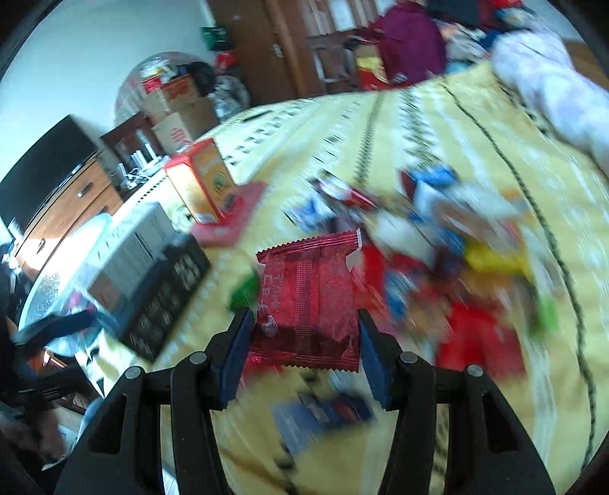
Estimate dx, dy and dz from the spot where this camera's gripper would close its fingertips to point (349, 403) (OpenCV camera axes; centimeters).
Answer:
(3.7, 8.8, 3.3)

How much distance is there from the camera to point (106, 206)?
979mm

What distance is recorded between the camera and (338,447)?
0.457ft

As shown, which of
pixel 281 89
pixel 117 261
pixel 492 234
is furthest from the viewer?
pixel 281 89

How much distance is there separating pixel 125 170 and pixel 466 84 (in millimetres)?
2120

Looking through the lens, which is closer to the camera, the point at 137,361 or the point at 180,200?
the point at 137,361

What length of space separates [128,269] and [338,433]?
29.1cm

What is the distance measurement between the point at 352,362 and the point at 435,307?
0.15 meters

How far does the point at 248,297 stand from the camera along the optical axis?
0.26m

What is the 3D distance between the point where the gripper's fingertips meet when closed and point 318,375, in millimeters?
105

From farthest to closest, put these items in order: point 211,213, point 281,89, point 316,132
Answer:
point 281,89 → point 316,132 → point 211,213

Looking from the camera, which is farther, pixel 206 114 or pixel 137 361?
pixel 206 114

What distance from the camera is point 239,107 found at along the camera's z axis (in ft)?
5.90

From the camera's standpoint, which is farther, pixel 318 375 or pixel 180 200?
pixel 180 200

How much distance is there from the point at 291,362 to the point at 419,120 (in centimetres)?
71.2

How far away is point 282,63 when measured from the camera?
174.0 cm

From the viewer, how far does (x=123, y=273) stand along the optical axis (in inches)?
8.74

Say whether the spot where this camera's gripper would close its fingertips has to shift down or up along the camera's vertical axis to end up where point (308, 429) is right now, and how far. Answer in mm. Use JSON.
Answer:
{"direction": "down", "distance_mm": 103}

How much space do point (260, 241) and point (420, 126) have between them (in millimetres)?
525

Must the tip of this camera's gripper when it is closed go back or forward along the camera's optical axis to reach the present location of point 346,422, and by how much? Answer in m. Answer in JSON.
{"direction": "forward", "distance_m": 0.021}

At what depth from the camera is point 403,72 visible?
0.99 meters

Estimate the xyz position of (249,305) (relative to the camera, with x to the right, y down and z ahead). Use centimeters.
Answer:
(-6.1, 5.8, 25.3)

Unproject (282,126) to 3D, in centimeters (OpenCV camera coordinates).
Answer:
(-7.8, -45.7, 74.8)

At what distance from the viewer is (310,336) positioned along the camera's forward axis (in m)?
0.10

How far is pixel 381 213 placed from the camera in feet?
0.92

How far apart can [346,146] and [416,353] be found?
0.48m

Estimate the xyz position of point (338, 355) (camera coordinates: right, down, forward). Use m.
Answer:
(0.016, 0.047, 0.099)
